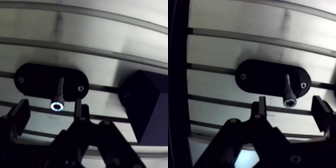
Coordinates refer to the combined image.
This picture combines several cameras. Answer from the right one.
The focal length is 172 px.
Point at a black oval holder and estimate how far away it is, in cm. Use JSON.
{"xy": [263, 79], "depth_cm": 22.2}
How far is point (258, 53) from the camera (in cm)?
22.1
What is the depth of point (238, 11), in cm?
19.6
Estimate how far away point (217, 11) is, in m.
0.20
